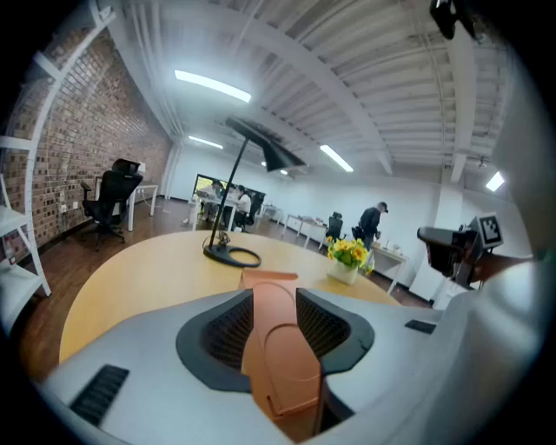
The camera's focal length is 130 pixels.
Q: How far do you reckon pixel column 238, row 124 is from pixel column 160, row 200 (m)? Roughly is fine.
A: 5.13 m
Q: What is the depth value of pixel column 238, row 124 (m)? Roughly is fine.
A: 0.36 m
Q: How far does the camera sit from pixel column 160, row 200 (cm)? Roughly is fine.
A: 360 cm
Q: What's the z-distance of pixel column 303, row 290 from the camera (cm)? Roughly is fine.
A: 10 cm
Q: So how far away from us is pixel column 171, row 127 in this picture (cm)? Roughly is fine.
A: 292 cm
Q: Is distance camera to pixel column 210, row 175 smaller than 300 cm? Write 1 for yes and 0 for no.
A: 0
